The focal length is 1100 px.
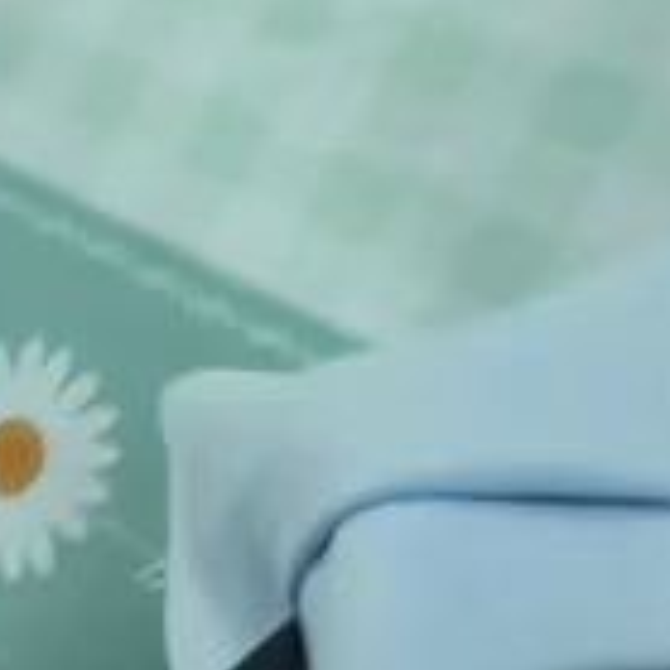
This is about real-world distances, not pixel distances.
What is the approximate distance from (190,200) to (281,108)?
0.065 meters

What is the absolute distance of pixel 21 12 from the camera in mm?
627

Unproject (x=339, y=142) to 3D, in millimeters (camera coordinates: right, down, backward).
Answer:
(2, -93, -548)

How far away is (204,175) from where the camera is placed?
570 mm

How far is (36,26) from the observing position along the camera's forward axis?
621mm

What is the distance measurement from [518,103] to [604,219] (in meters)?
0.073

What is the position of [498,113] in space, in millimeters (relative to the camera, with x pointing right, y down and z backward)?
(75, -102, -521)

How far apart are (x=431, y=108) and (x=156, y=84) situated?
0.147 meters

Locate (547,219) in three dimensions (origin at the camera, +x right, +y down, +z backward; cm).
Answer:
(9.4, -5.1, -49.5)

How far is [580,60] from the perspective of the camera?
0.514m

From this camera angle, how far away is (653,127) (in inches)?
19.35

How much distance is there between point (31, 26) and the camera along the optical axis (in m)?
0.623

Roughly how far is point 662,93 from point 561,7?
6.8cm

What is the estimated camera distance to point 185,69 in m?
0.581

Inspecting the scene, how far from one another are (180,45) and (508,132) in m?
0.182

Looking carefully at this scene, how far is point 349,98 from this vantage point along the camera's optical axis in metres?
0.553

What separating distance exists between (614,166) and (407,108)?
0.105 m

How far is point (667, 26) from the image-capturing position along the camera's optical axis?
1.658 feet
